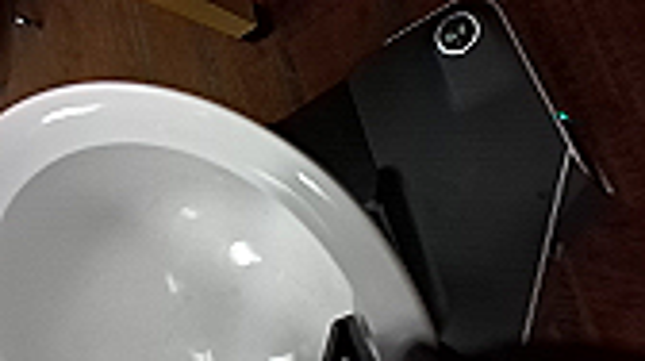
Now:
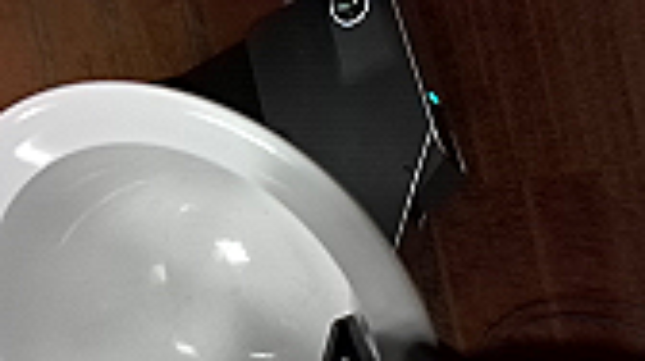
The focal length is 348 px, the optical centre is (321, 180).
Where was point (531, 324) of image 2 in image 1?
out of view
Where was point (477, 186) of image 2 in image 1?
[619, 210]
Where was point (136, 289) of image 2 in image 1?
hidden
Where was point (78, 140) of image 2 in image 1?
moved
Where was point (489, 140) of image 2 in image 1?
[626, 155]
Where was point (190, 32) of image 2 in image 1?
[283, 80]
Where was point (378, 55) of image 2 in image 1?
[493, 78]
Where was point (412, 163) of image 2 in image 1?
[550, 188]
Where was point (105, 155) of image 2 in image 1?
moved
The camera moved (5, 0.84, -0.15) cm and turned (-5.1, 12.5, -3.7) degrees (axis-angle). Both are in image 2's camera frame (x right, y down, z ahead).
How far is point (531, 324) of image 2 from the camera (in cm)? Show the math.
Same point in image 1: out of view, so can't triangulate
Estimated depth ≈ 65.5 cm
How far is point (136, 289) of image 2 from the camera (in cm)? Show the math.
Same point in image 1: hidden, so can't triangulate
Estimated depth ≈ 16.4 cm
